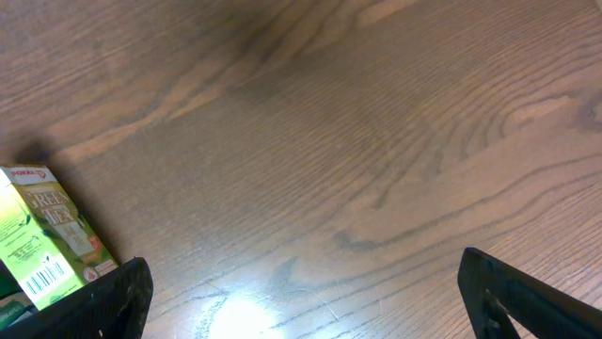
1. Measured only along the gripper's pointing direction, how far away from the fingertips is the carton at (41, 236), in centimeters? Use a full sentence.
Along where the gripper points, the separation between its tips and the carton at (41, 236) is 11.9 cm.
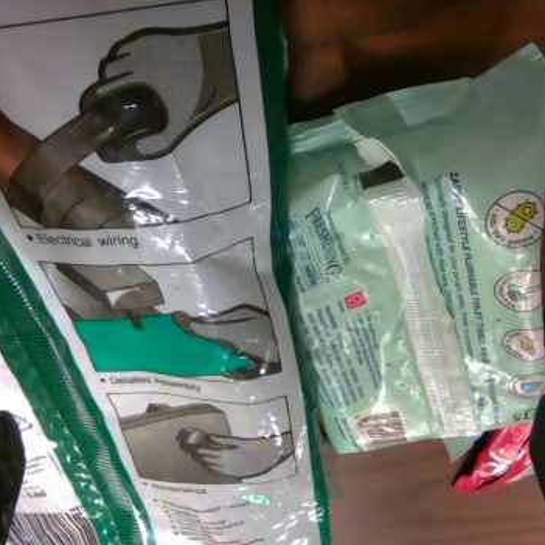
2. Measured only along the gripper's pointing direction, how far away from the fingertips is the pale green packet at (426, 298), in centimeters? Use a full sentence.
Along where the gripper points, the separation between its tips and the pale green packet at (426, 298) is 4.2 cm.
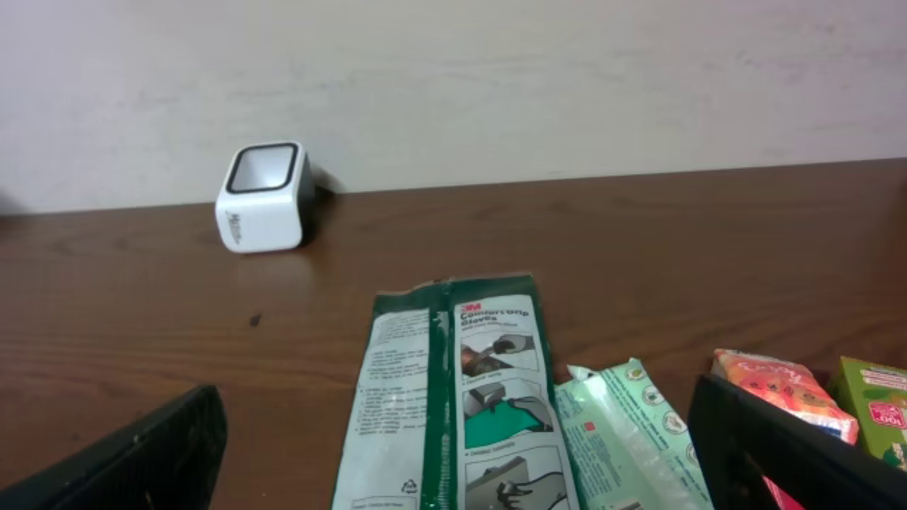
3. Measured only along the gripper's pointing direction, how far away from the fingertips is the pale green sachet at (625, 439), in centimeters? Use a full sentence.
Along where the gripper points, the separation between its tips and the pale green sachet at (625, 439) is 11.2 cm.
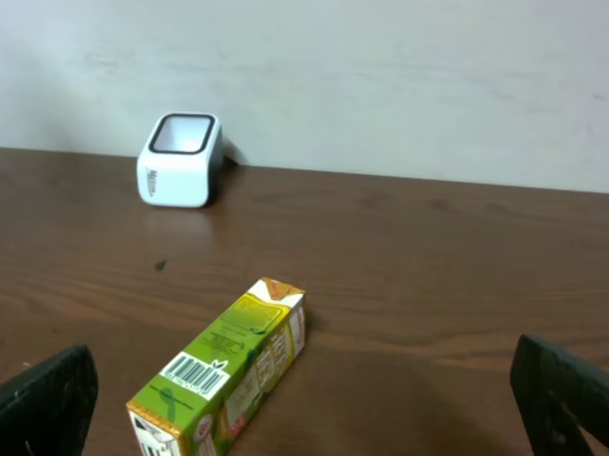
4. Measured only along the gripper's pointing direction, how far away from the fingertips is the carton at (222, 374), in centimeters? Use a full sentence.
Along where the gripper points, the separation between its tips and the carton at (222, 374) is 10.1 cm.
